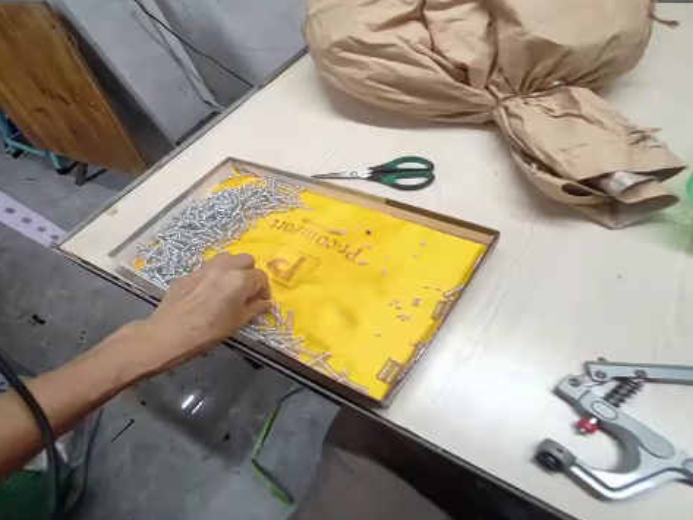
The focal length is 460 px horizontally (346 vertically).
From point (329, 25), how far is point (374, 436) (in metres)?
0.556

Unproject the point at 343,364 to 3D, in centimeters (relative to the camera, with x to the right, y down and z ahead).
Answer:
(-0.6, 10.5, 39.6)

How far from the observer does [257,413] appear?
1.114 meters

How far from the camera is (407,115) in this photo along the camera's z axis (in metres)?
0.545

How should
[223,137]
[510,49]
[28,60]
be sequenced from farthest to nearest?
[28,60], [223,137], [510,49]

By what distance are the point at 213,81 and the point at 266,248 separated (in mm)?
1179

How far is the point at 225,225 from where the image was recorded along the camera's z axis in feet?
1.596

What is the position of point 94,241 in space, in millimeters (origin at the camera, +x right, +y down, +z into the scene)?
(-302, -29, 521)

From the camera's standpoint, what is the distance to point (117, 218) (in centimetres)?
54.0

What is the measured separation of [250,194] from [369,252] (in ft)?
0.549

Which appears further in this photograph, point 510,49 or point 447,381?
point 510,49

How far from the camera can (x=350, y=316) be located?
1.369 feet

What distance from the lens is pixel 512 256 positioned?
0.443m

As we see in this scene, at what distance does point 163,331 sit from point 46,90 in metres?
1.189

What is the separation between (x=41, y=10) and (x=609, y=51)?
1014mm

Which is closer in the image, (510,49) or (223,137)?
(510,49)

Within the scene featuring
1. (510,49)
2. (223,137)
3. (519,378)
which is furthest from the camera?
(223,137)

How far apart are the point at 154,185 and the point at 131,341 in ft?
1.125

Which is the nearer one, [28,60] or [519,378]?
[519,378]

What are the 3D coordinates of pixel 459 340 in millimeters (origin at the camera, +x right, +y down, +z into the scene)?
(86, 80, 402)

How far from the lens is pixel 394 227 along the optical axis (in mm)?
465

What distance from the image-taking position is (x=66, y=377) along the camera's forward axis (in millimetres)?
278

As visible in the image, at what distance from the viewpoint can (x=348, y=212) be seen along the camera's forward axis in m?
0.480
